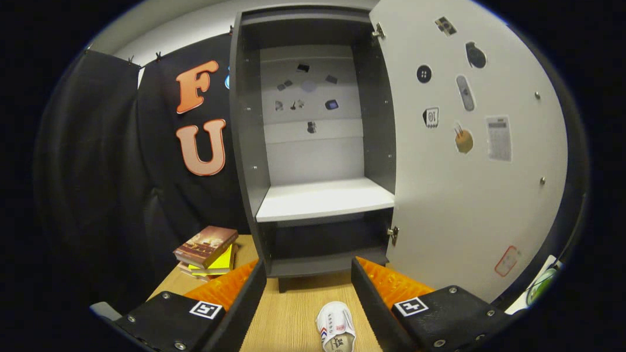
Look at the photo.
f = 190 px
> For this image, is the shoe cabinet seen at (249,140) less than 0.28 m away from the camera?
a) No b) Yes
a
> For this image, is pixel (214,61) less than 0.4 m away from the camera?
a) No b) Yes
a
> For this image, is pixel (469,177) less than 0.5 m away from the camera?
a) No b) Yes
b
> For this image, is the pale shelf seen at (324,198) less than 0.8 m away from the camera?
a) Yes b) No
a
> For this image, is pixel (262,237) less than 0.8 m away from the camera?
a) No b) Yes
b
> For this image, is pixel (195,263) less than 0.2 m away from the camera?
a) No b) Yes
a
